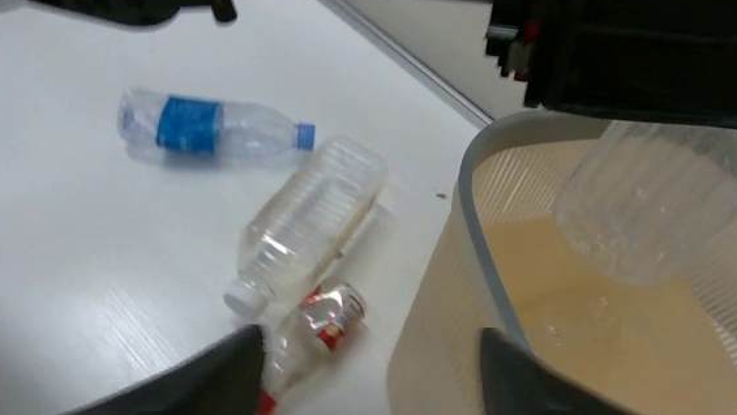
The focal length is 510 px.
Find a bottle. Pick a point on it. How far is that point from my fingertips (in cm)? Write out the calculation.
Where the fingertips would meet: pixel (369, 337), depth ≈ 14.9 cm
Bottle: pixel (157, 122), depth ≈ 57.9 cm
Forward = object depth - fingertip depth = 57.9 - 14.9 = 43.0 cm
Right of the fingertips ≈ -25.9 cm
Down from the fingertips ≈ -18.9 cm
Straight-line distance = sqrt(forward^2 + right^2 + down^2) = sqrt(43.0^2 + (-25.9)^2 + (-18.9)^2) = 53.6 cm
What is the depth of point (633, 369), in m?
0.457
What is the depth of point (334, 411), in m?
0.498
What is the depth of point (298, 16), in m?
0.786
